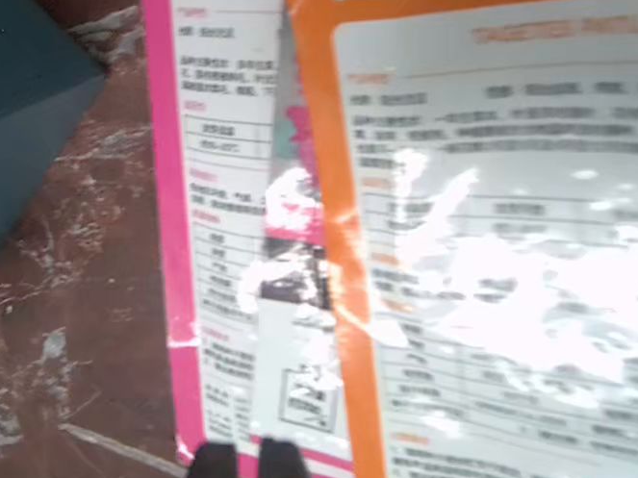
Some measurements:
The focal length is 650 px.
Q1. What's the depth of the top orange bag at (623,187) in this frame, in centimeters?
A1. 14.2 cm

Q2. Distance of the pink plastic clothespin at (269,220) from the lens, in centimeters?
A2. not in frame

